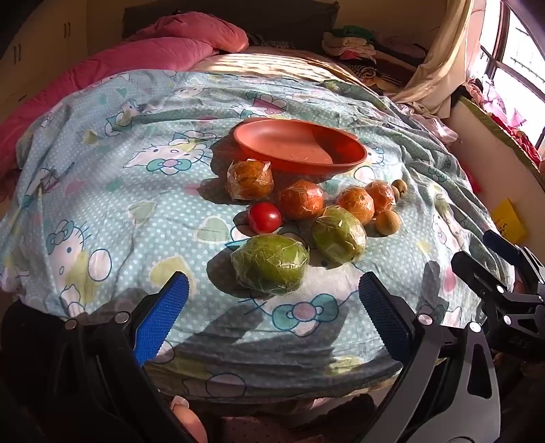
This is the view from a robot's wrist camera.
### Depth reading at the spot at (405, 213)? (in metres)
0.212 m

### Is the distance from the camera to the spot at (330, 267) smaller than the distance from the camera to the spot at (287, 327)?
No

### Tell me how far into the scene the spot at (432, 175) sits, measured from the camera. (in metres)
0.284 m

